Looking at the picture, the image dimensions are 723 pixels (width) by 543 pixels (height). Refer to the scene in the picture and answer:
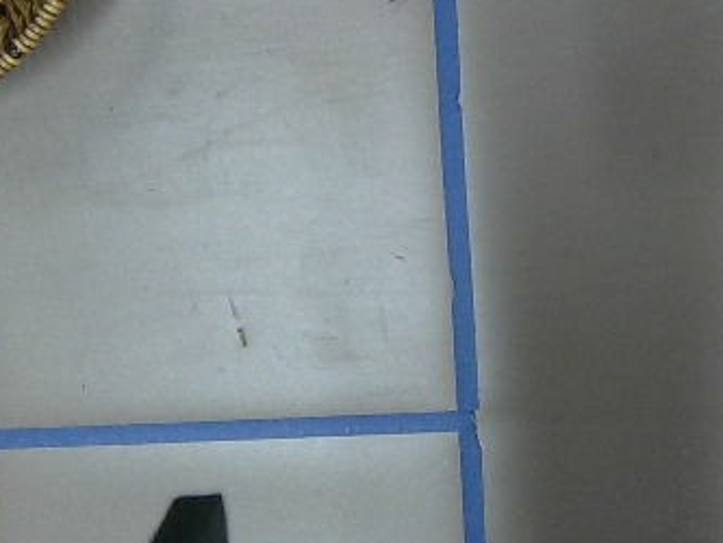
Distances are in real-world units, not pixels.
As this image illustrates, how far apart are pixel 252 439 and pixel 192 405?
0.033 meters

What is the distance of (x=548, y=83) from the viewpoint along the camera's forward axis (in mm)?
424

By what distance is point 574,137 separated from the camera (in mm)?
429

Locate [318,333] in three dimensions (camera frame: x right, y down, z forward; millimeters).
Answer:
(-19, 28, 470)

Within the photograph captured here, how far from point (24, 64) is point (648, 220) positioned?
0.924 feet

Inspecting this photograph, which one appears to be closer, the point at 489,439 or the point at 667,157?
the point at 667,157

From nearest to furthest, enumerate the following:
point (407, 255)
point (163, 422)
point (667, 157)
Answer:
1. point (667, 157)
2. point (407, 255)
3. point (163, 422)

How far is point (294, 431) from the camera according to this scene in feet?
1.591

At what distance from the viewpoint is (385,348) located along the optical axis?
0.468m

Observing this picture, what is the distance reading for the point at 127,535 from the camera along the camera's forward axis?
51.3cm

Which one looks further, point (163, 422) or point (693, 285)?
point (163, 422)

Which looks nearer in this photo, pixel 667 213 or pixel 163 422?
pixel 667 213

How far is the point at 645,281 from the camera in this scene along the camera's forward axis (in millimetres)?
442

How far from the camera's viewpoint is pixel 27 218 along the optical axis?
0.474 metres

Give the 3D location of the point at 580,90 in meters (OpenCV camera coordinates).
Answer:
(0.093, -0.077, 0.423)

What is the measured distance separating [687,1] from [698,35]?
15 mm

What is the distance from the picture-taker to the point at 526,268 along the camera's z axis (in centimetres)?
44.8

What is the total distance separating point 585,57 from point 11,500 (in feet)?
1.130

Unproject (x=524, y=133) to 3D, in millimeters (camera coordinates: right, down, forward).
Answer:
(70, -59, 431)

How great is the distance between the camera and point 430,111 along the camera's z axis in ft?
1.425

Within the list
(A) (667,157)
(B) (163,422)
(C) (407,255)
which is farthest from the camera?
(B) (163,422)

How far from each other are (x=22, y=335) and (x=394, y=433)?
17.9cm

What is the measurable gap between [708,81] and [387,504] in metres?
0.244
